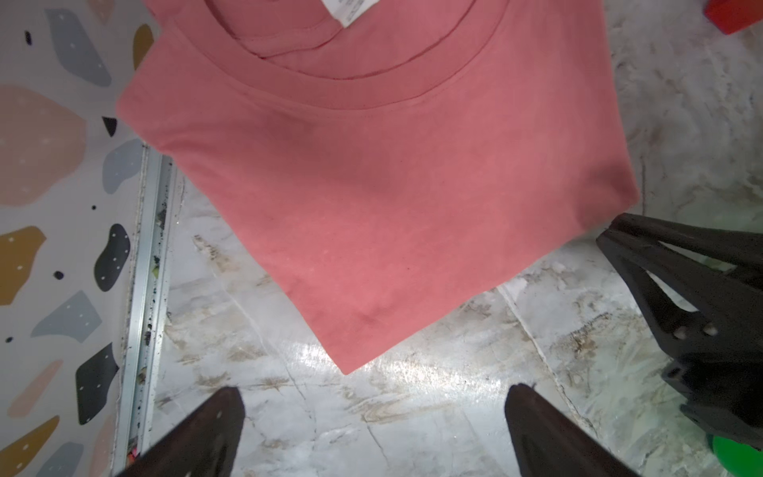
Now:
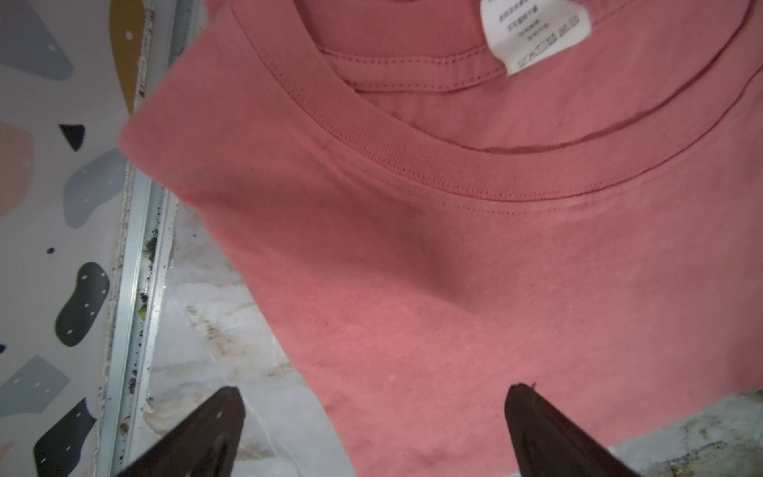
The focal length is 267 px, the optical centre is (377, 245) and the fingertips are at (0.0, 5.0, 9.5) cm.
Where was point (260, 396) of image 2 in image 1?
[251, 303]
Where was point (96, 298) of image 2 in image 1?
[121, 255]
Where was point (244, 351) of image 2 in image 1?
[237, 267]
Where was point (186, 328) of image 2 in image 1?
[194, 252]
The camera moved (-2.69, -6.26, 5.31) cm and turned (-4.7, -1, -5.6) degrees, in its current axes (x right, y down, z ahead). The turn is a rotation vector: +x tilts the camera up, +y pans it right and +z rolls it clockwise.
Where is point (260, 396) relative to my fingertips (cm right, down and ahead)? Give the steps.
In image 1: (251, 303)
Lens distortion: small
Without the rotation = (251, 303) rotated by (4.7, 1, 5.6) degrees = (254, 268)
Disparity in y = 268 - 396 = -128 px
Pixels from centre = 268 - 245 = 23 px
Depth = (focal length × move down - pixels from centre × move ahead) / disparity = (267 × (-6.26) - 23 × 5.31) / (-128) = (-1671.42 - 122.13) / (-128) = -1793.55 / (-128) = 14.0 cm
Right of the camera ≈ -6.2 cm
Down from the camera ≈ 7.4 cm
From the fingertips = (right, down, depth) - fingertips = (-6.2, 7.4, 14.0) - (0.0, 5.0, 9.5) = (-6.2, 2.4, 4.5) cm
Between the fingers? no
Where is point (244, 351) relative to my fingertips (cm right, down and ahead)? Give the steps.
In image 1: (237, 267)
Lens distortion: small
Without the rotation = (237, 267) rotated by (4.7, 1, 5.6) degrees = (243, 232)
Disparity in y = 232 - 351 = -119 px
Pixels from centre = 232 - 245 = -13 px
Depth = (focal length × move down - pixels from centre × move ahead) / disparity = (267 × (-6.26) - (-13) × 5.31) / (-119) = (-1671.42 - (-69.03)) / (-119) = -1602.39 / (-119) = 13.5 cm
Right of the camera ≈ -6.8 cm
Down from the camera ≈ 4.9 cm
From the fingertips = (right, down, depth) - fingertips = (-6.8, 4.9, 13.5) - (0.0, 5.0, 9.5) = (-6.8, -0.1, 4.0) cm
Between the fingers? no
